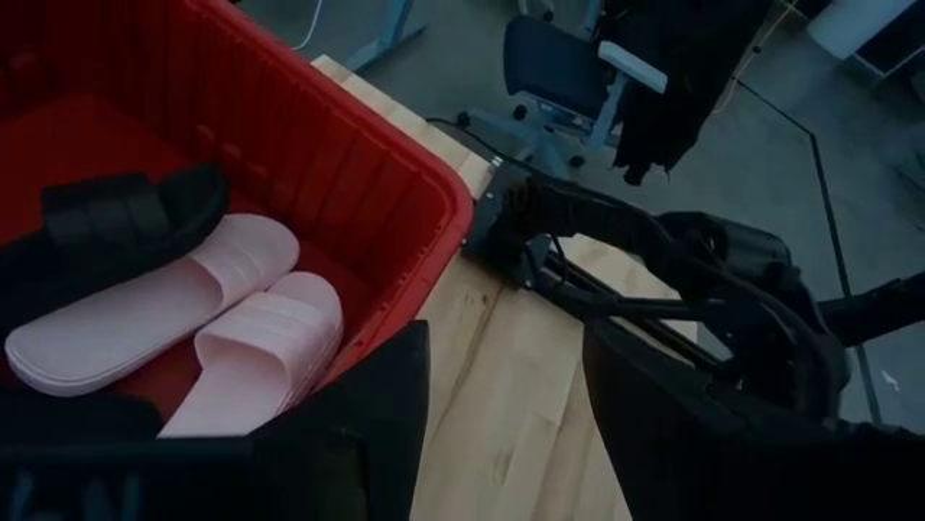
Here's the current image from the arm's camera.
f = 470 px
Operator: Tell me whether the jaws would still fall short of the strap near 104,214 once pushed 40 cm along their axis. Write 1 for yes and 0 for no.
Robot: 0
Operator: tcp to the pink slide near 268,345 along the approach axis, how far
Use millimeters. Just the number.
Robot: 239
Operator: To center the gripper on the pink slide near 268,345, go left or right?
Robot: left
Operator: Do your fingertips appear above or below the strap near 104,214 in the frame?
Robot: below
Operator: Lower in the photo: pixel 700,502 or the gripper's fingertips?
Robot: pixel 700,502
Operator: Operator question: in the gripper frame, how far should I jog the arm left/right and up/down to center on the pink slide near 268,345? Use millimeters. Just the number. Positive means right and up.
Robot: -173, -136
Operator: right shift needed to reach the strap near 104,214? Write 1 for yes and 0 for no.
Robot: 0
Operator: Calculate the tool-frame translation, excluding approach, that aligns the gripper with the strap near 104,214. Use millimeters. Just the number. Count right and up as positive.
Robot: -278, -27
